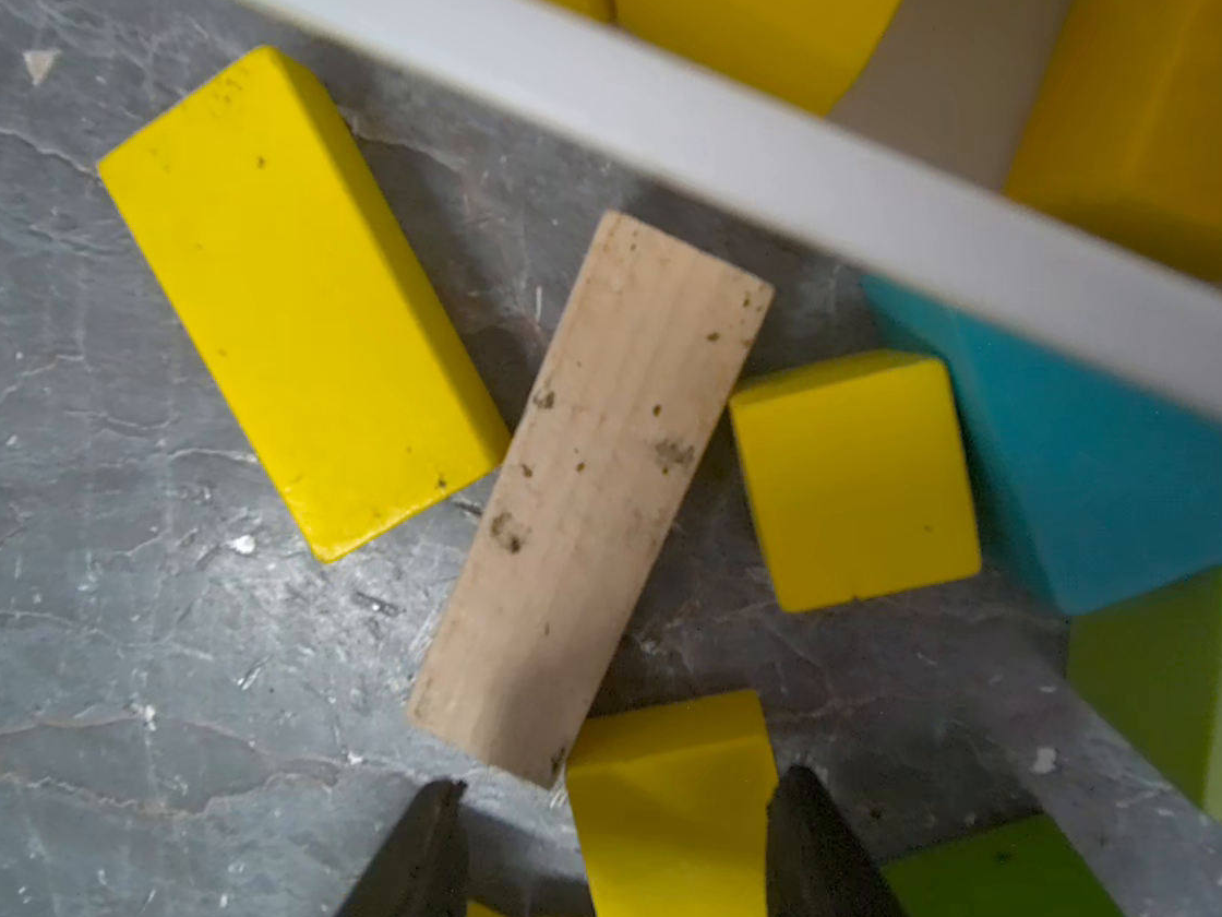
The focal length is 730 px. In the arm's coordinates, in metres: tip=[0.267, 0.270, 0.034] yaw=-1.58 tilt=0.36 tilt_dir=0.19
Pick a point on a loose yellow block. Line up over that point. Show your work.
Loose yellow block: pixel (671, 855)
Spot straight below the gripper: (617, 784)
Offset right in the picture ≈ 0.008 m
Offset up in the picture ≈ -0.010 m
Picture right, in the arm's axes = (cos(yaw), sin(yaw)) = (cos(-1.58), sin(-1.58)) = (-0.009, -1.000)
Picture up, in the arm's axes = (-sin(yaw), cos(yaw)) = (1.000, -0.009)
Move = offset right × picture right + offset up × picture up = 0.008 × (-0.009, -1.000) + (-0.010) × (1.000, -0.009) = (-0.010, -0.008) m
Goal = tip + move = (0.267, 0.270) + (-0.010, -0.008) = (0.257, 0.262) m
Length of the move = √((-0.010)² + (-0.008)²) = 0.013 m
Lined up already (within 0.02 m)? 0.013 < 0.02, so yes
